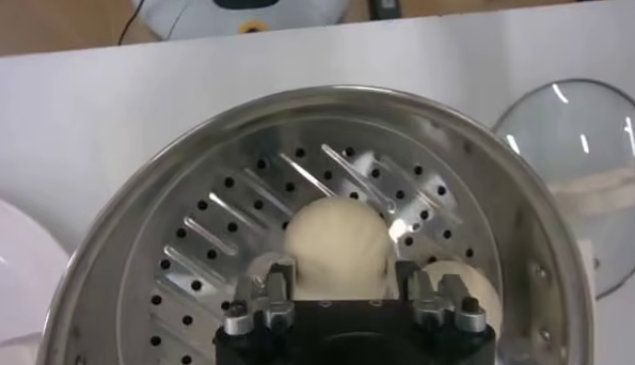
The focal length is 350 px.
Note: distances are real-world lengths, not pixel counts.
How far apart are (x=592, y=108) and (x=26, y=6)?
54.19 inches

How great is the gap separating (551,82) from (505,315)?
32.3 cm

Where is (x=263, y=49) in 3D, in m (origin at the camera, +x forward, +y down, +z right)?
(0.382, -0.143, -0.058)

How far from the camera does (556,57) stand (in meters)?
0.44

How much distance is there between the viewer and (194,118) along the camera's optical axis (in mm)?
373

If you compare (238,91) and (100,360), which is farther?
(238,91)

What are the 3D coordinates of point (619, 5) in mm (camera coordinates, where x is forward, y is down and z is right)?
(454, -233, 400)

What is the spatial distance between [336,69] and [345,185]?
0.19 meters

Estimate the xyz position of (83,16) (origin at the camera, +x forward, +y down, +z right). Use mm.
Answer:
(1042, -485, -683)

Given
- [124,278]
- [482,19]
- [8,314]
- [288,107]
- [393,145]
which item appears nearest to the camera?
[288,107]

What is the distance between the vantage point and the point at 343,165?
0.25 metres

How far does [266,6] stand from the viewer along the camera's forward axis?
858mm

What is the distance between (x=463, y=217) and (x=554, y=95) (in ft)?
0.97

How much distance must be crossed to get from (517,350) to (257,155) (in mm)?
236

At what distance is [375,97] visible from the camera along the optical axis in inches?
7.23

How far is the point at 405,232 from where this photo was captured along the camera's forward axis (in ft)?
0.86

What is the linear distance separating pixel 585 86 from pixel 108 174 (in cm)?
58.2

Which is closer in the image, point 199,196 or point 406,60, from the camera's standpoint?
point 199,196

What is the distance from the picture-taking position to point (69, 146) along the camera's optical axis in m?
0.35

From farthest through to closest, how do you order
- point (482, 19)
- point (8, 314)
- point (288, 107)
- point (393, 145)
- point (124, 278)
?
point (482, 19) > point (8, 314) > point (393, 145) > point (124, 278) > point (288, 107)

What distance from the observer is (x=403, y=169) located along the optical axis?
257mm

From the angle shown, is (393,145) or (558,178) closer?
(393,145)

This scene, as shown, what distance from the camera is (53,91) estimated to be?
35.2 cm
